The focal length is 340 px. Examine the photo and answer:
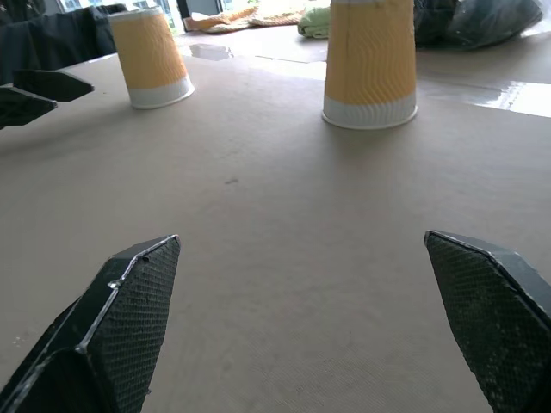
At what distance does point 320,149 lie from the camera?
239 mm

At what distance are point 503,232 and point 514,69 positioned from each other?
0.232m

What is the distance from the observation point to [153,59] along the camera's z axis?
344 mm

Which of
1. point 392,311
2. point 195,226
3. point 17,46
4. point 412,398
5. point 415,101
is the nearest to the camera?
point 412,398

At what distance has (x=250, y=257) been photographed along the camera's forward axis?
165 millimetres

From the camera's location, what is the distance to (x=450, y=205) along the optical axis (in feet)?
0.557

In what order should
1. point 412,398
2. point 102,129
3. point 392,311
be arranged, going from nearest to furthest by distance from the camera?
1. point 412,398
2. point 392,311
3. point 102,129

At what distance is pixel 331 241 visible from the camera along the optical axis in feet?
0.538

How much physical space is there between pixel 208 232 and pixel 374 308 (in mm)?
95

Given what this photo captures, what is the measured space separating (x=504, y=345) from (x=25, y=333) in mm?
177

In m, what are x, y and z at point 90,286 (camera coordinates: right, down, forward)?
(-0.036, 0.016, 0.068)

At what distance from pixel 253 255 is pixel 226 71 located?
0.337 m

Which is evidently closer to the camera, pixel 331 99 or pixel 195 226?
pixel 195 226

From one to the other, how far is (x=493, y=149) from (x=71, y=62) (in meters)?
1.073

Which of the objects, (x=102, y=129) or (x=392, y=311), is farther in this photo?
(x=102, y=129)

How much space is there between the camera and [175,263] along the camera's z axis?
0.320ft

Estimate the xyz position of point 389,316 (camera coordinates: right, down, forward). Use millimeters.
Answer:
(45, 41, 127)

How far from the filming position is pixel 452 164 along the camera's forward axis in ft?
0.650

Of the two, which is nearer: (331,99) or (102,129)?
(331,99)

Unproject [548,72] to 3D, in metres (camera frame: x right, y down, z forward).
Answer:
(0.234, -0.114, 0.281)

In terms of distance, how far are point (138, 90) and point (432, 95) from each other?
291 mm

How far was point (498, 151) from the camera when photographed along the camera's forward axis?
0.201 m

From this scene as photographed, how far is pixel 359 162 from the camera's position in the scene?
0.714 ft
